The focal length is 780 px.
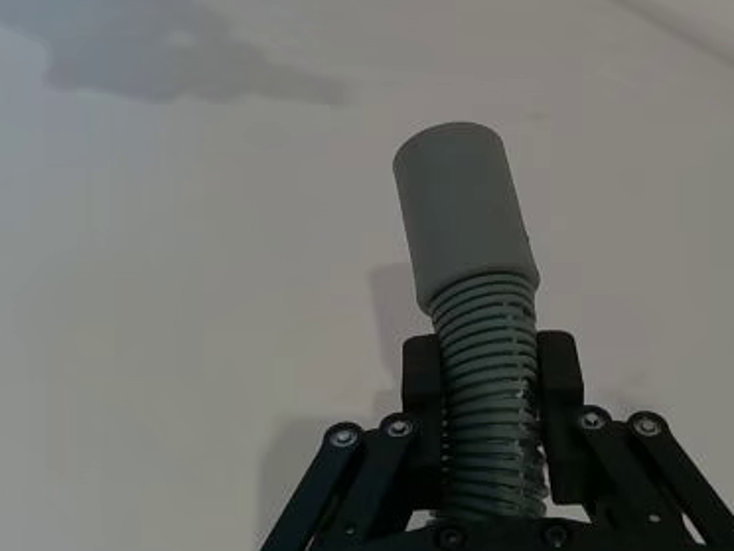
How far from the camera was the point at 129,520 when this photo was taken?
258mm

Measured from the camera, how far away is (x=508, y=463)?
15.5 cm

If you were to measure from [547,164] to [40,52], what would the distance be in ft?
0.823

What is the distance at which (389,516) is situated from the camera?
145mm

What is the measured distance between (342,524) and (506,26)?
34.8 cm

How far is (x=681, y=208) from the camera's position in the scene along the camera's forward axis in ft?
1.149

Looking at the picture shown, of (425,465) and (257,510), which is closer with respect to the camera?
(425,465)

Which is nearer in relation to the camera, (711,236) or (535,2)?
(711,236)

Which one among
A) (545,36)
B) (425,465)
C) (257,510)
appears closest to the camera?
(425,465)

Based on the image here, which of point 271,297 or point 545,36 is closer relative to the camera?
point 271,297

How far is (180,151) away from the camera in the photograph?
0.355m

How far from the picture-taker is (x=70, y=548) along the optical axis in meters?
0.254

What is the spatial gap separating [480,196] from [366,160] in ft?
0.618

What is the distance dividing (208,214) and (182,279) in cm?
3.4

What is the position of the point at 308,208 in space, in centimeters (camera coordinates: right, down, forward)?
(-2.4, -2.9, 33.8)

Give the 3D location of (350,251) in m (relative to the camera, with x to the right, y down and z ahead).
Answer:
(-0.006, -0.010, 0.325)

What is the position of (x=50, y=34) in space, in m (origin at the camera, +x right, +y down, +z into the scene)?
(-0.157, -0.120, 0.395)

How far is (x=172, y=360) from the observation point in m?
0.291

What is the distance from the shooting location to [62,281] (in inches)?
12.20

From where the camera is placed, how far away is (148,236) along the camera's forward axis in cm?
32.5

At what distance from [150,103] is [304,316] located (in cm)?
14.1

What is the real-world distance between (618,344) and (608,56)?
0.188 metres

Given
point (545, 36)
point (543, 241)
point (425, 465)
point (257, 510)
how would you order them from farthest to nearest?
point (545, 36) → point (543, 241) → point (257, 510) → point (425, 465)
